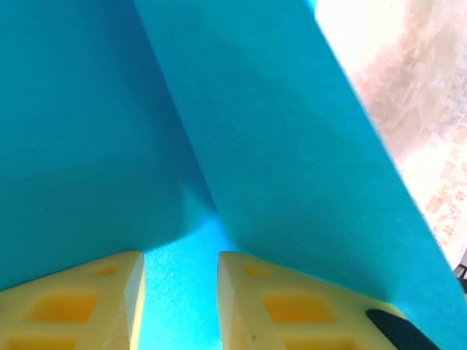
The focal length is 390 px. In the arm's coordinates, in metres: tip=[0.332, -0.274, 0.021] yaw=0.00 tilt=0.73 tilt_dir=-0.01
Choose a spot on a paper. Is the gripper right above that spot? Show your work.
Paper: at (63, 83)
Going straight down, the gripper lands at: (164, 255)
Gap right in the picture ≈ -0.019 m
Gap up in the picture ≈ 0.049 m
Picture right, in the arm's axes = (cos(yaw), sin(yaw)) = (cos(0.00), sin(0.00)) = (1.000, 0.000)
Picture up, in the arm's axes = (-sin(yaw), cos(yaw)) = (0.000, 1.000)
Move = gap right · picture right + gap up · picture up = -0.019 · (1.000, 0.000) + 0.049 · (0.000, 1.000) = (-0.019, 0.049) m
Goal = tip + move = (0.332, -0.274) + (-0.019, 0.049) = (0.313, -0.225) m
Distance to move = √((-0.019)² + 0.049²) = 0.053 m
Lined up (within 0.02 m)? 0.053 ≥ 0.02, so no
